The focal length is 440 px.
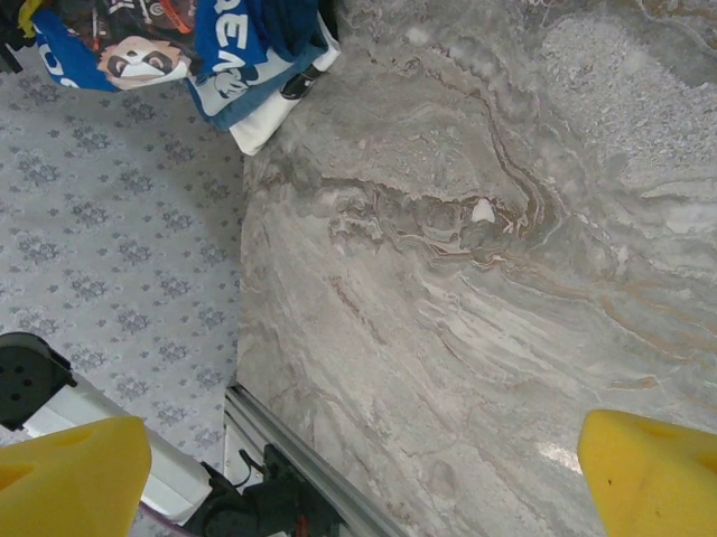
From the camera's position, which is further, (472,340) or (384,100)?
(384,100)

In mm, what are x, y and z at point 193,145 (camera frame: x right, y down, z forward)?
(-287, -212, 749)

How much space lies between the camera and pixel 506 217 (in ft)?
1.004

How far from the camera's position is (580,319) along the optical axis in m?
0.262

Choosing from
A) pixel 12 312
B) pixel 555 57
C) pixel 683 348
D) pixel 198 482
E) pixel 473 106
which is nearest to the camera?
pixel 683 348

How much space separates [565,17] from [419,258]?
0.658ft

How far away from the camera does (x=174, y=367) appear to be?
0.772m

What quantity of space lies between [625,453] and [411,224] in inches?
12.56

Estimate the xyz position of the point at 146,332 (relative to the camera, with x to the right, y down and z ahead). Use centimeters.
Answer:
(-36.3, 10.9, 74.0)

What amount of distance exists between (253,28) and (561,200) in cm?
33.2

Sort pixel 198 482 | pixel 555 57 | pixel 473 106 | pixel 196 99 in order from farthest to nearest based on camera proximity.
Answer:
pixel 196 99 → pixel 198 482 → pixel 473 106 → pixel 555 57

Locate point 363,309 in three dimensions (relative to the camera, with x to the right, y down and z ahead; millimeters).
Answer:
(4, 42, 451)

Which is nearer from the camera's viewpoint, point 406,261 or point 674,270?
point 674,270

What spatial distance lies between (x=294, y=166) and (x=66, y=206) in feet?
1.203

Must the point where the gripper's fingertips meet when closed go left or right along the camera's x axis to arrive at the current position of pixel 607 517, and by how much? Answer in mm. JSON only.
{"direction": "right", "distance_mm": 48}

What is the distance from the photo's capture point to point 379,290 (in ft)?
1.409

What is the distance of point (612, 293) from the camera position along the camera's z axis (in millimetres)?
247

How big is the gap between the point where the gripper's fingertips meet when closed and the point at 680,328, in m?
0.205

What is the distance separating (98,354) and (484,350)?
0.645 meters

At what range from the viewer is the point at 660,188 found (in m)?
0.227

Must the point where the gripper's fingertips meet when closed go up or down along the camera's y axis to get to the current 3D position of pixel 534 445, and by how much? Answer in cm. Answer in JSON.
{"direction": "down", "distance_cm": 8.2}

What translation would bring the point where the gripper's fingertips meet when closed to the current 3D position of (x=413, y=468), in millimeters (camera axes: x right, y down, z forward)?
(47, 142, 294)

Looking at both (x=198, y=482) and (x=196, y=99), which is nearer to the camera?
(x=198, y=482)

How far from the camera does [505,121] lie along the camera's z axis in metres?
0.307

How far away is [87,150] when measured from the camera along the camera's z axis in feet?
2.182

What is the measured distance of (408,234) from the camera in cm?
39.3

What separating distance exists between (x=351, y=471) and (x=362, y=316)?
17.1cm
